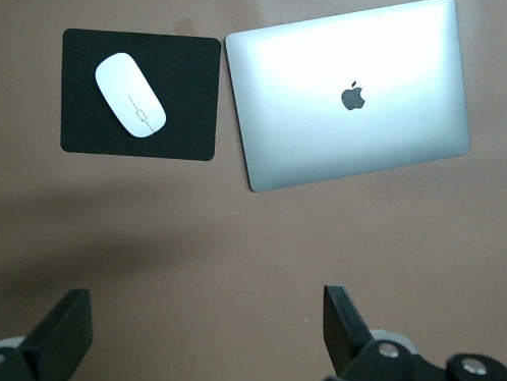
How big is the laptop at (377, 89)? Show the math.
Actual size: about 30.3 cm
Edge pixels: (237, 114), (462, 75)
Size in the image = sqrt((462 - 237)^2 + (114 - 75)^2) = 228 px
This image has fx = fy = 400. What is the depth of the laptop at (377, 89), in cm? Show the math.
Distance = focal length * actual size / size in the image = 400 * 30.3 / 228 = 53.2 cm
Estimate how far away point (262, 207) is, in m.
0.541
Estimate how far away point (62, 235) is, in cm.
54.1
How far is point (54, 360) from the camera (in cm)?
11.9
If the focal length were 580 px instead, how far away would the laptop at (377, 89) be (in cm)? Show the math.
Distance = focal length * actual size / size in the image = 580 * 30.3 / 228 = 77.1 cm
